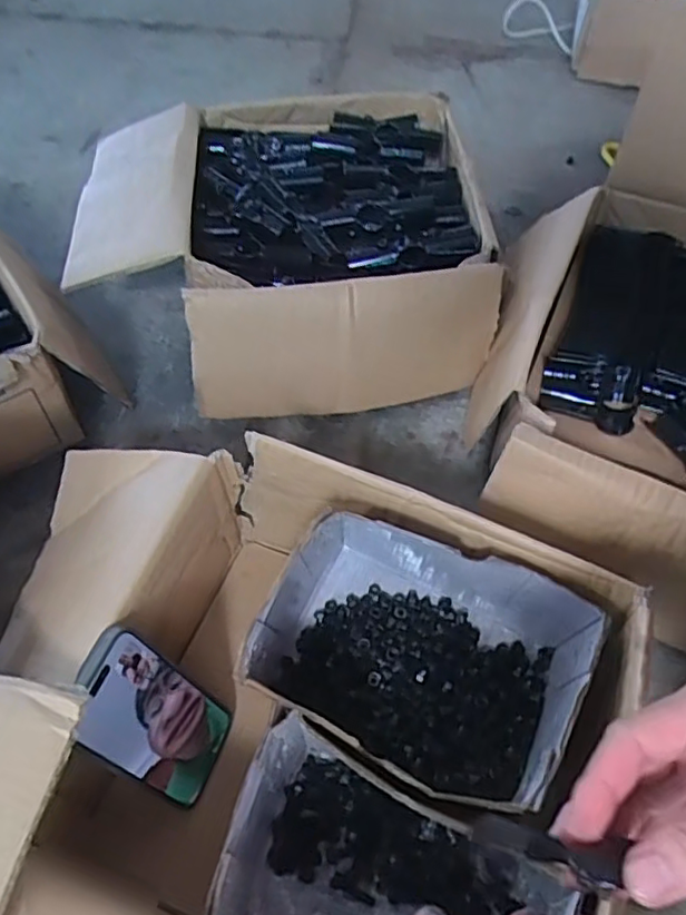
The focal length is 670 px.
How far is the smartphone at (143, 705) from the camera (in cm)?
44.0
